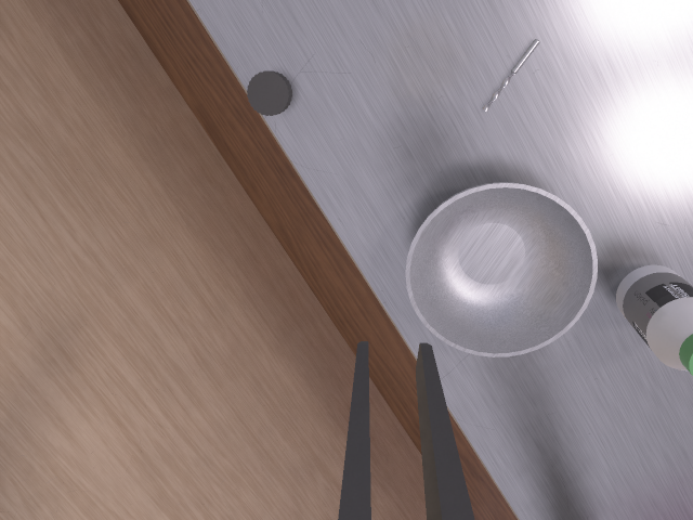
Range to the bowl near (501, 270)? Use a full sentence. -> The camera sees the bowl near (501, 270) at a depth of 410 mm.
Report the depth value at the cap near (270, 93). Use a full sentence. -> The camera is separated from the cap near (270, 93) by 380 mm.
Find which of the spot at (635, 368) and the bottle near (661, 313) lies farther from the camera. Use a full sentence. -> Measured from the camera, the farther of the spot at (635, 368) and the bottle near (661, 313) is the spot at (635, 368).
